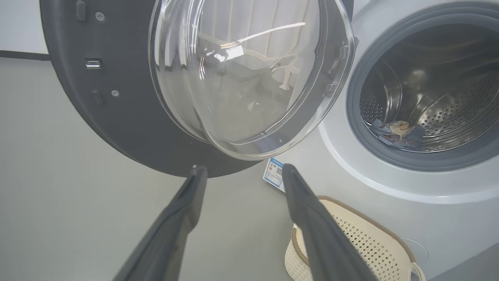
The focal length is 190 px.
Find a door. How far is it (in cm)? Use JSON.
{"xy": [156, 97], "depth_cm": 21.1}
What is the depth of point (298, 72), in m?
0.264
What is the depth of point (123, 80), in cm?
19.1
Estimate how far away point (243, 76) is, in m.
0.223
